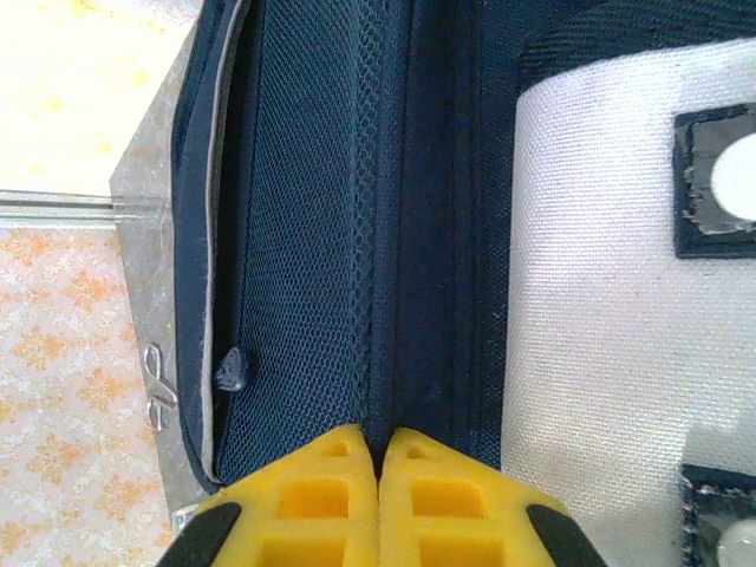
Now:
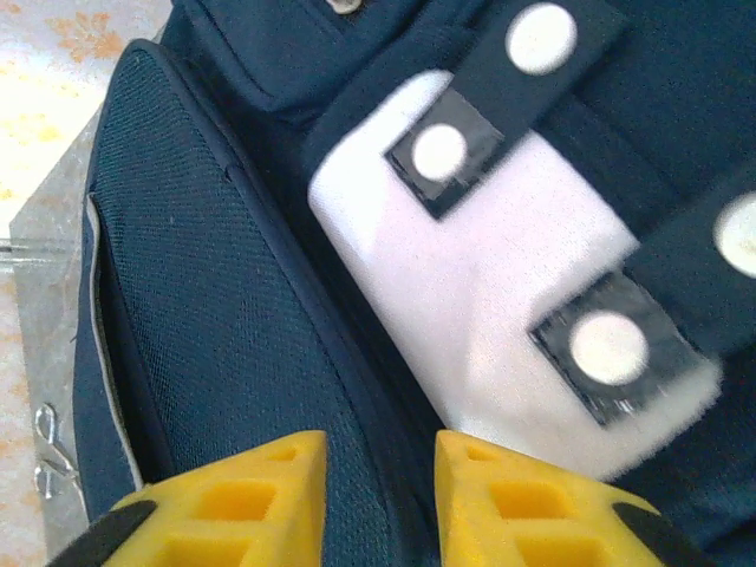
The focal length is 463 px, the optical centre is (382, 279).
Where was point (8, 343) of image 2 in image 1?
[115, 292]
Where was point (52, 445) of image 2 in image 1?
[160, 381]
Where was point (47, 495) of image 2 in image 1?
[159, 427]
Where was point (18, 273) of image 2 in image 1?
[119, 228]
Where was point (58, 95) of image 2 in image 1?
[146, 32]
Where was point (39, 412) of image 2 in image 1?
[146, 352]
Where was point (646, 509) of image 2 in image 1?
on the gripper
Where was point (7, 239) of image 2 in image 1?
[108, 196]
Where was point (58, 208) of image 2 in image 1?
[151, 154]
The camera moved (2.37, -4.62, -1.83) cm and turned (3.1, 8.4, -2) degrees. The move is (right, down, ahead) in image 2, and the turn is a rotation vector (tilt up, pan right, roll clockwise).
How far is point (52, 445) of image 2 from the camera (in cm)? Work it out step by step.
In image 1: (160, 381)
Lens distortion: small
Without the rotation = (160, 381) rotated by (-3.1, -8.4, 2) degrees = (61, 408)
Shift in y = 408 - 445 = -37 px
Pixels from centre = 408 - 279 = 129 px
Depth = (focal length * move down - pixels from centre * move ahead) / shift = (463 * (-4.62) - 129 * (-1.83)) / (-37) = (-2139.06 - (-236.07)) / (-37) = -1902.99 / (-37) = 51.4 cm
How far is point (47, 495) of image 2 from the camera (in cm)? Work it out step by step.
In image 1: (159, 427)
Lens distortion: small
Without the rotation = (159, 427) rotated by (-3.1, -8.4, 2) degrees = (56, 460)
Shift in y = 460 - 495 = -35 px
Pixels from centre = 460 - 279 = 181 px
Depth = (focal length * move down - pixels from centre * move ahead) / shift = (463 * (-4.62) - 181 * (-1.83)) / (-35) = (-2139.06 - (-331.23)) / (-35) = -1807.83 / (-35) = 51.7 cm
